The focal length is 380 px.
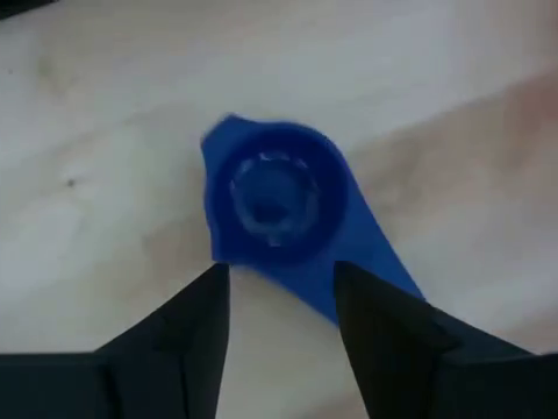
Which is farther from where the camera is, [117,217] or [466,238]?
[466,238]

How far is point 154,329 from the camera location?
2.53 inches

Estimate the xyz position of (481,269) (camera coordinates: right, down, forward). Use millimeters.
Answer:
(97, 29, 188)

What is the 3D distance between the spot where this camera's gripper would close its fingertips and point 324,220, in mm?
51

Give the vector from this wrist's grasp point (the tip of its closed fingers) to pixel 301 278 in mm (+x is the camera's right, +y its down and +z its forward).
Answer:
(8, 7, 39)

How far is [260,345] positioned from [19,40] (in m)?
0.163

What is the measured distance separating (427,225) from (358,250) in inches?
1.91

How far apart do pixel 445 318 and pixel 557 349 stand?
0.169 meters

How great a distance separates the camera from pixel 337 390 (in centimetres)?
17.2

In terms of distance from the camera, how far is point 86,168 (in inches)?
5.87

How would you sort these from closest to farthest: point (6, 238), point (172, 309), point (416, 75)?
point (172, 309)
point (6, 238)
point (416, 75)

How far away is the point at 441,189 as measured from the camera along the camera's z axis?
0.604ft

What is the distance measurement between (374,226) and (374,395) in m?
0.082

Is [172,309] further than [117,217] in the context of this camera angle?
No

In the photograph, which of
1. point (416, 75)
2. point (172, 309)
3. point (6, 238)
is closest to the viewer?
point (172, 309)

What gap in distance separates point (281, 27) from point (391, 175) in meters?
0.083

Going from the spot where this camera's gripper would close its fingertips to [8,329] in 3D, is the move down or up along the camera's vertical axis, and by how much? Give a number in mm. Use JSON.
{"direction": "down", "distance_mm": 28}

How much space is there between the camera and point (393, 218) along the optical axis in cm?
17.9

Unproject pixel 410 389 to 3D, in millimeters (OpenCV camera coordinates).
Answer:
(23, 32, 68)

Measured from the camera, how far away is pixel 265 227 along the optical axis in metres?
0.156

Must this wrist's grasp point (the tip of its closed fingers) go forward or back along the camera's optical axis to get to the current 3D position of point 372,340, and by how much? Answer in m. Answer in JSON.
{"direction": "back", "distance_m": 0.028}

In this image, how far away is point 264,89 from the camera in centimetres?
16.6

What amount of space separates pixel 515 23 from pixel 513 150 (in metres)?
0.062

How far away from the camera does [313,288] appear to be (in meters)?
0.150

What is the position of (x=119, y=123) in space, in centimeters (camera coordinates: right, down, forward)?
(-6.7, -3.6, 15.2)

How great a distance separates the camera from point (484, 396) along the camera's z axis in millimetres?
50

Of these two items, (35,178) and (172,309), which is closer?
(172,309)
